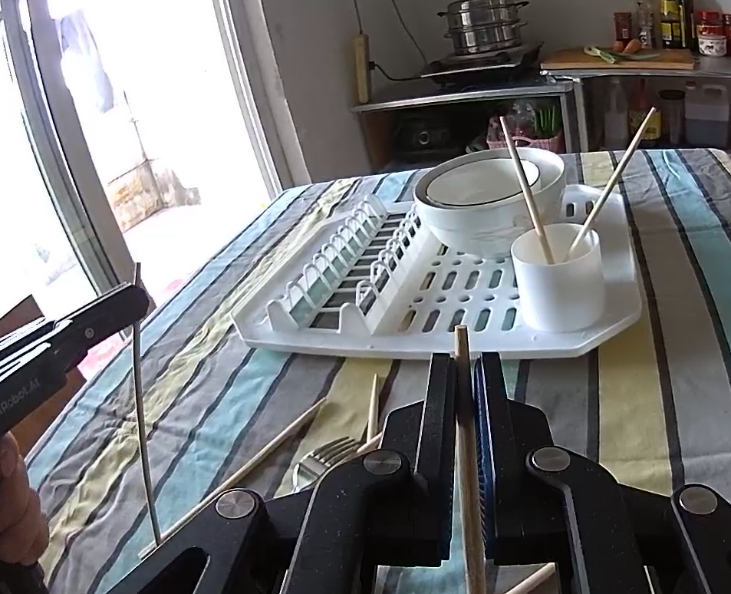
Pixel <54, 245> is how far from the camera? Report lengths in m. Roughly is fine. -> 1.00m
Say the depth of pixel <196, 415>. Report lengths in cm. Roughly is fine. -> 39cm
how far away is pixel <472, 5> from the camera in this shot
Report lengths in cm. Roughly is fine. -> 124cm
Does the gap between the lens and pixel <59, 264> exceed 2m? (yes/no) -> no
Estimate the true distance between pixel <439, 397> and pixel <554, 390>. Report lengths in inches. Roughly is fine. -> 9in
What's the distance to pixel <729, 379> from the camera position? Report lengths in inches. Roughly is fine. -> 10in
